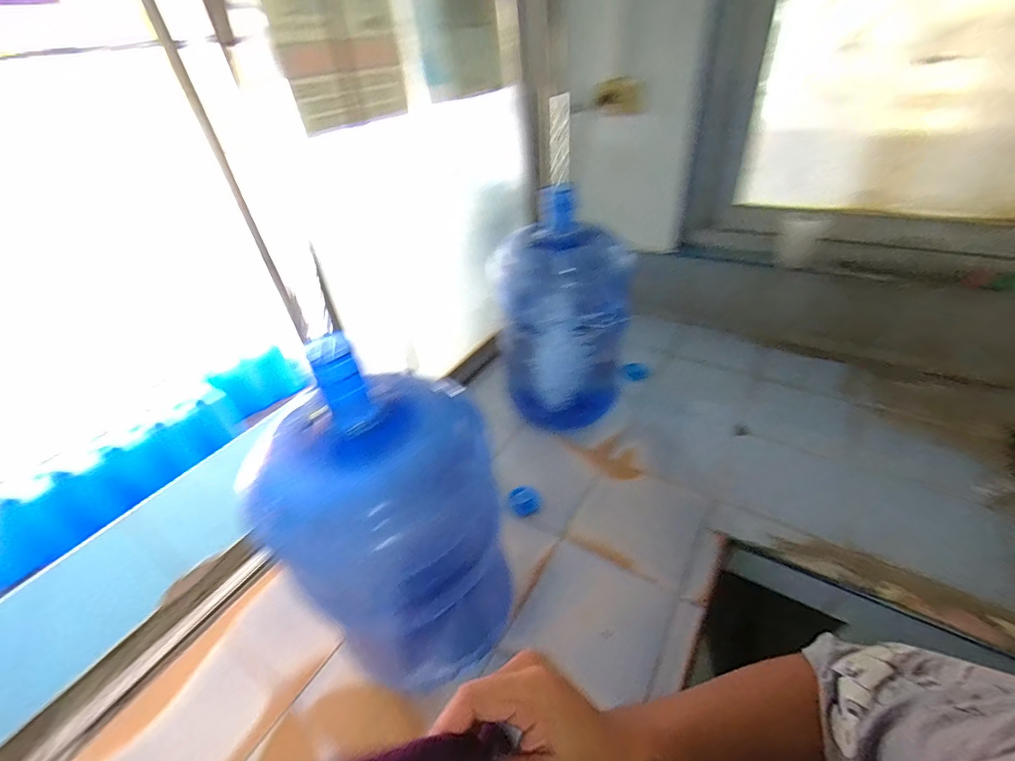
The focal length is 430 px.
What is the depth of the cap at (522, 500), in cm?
80.2
